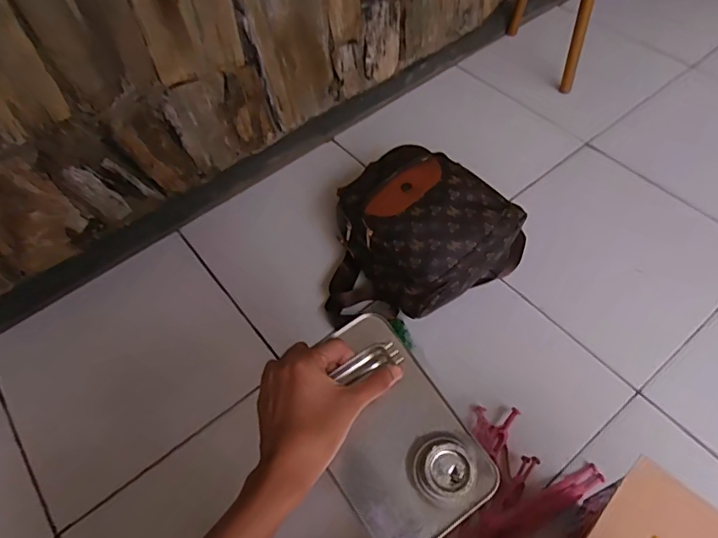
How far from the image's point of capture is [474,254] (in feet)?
2.64

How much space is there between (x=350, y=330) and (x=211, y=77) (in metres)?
0.65

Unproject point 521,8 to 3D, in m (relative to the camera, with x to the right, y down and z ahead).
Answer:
(0.387, -0.622, 1.203)

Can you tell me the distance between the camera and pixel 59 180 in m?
0.81

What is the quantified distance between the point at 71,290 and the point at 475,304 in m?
0.74

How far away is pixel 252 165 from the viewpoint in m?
1.03

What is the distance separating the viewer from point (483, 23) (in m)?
1.22

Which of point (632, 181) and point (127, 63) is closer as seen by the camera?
point (127, 63)

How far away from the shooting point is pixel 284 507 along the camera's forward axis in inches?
12.36

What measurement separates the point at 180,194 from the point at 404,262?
18.62 inches

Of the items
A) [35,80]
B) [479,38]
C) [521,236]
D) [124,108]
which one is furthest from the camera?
[479,38]

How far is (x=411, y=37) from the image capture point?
43.48 inches

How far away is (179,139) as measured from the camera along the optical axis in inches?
35.86

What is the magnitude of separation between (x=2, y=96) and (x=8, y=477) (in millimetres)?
735

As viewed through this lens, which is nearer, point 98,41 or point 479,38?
point 98,41

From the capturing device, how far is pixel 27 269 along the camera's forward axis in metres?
0.86

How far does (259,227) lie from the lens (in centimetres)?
110.1

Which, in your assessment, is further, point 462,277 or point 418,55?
point 418,55

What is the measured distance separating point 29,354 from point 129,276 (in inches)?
8.98

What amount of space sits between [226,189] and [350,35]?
0.40m

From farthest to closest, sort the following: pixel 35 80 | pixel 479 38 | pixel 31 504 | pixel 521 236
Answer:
pixel 479 38, pixel 31 504, pixel 521 236, pixel 35 80

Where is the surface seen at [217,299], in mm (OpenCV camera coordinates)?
(-322, 68, 1145)

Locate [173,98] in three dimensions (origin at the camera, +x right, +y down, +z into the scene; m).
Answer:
(-0.314, -0.289, 0.855)
